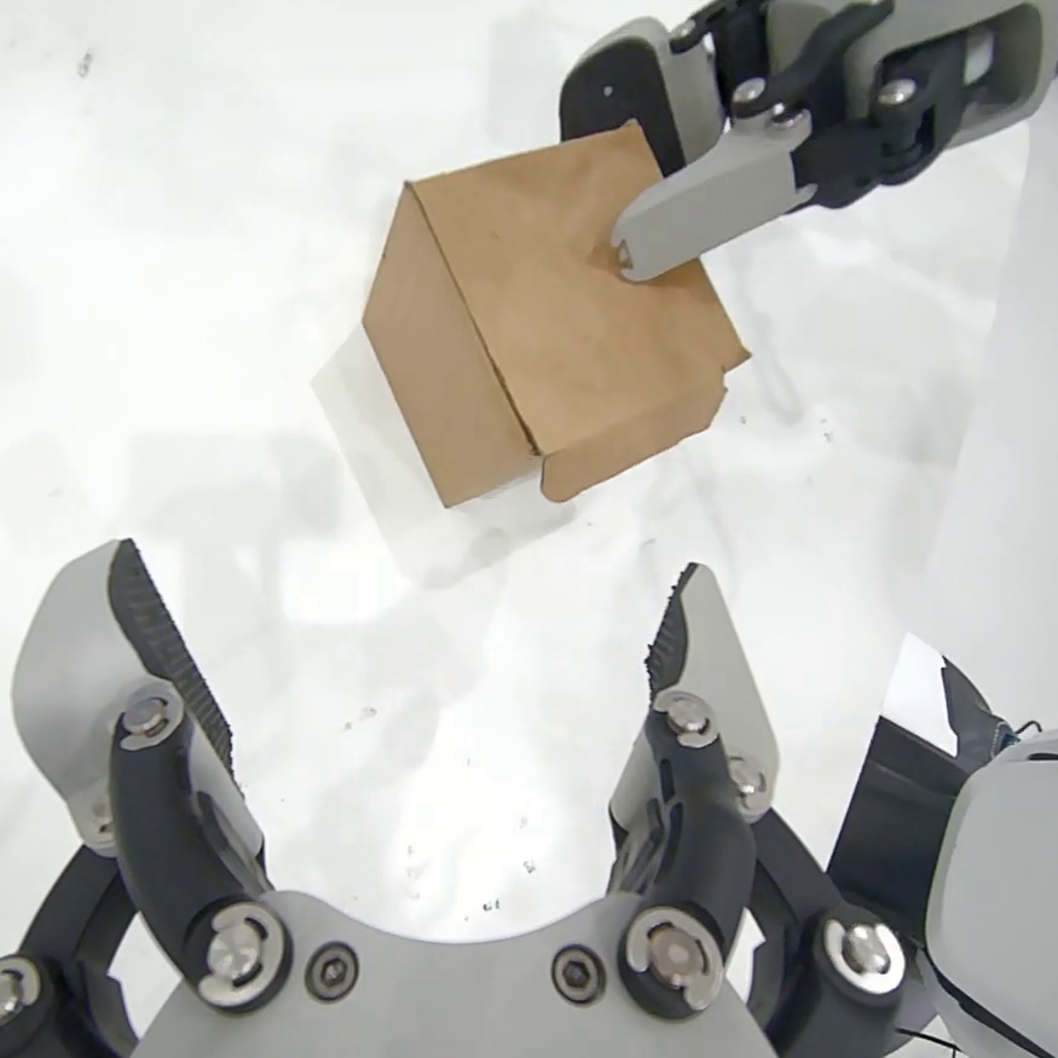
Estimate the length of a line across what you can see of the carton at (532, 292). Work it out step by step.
Physical span ≈ 9.7 cm
Edge pixels: (474, 166), (616, 475)
Span in the image = sqrt((616 - 474)^2 + (475 - 166)^2) = 340 px
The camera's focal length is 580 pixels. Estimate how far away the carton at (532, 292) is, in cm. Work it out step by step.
Depth = focal length * physical span / span in the image = 580 * 9.7 / 340 = 16.5 cm
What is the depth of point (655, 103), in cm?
17.4
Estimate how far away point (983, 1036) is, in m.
0.323
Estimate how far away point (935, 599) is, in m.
1.368
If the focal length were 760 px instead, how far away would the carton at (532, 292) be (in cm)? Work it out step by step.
Depth = focal length * physical span / span in the image = 760 * 9.7 / 340 = 21.7 cm
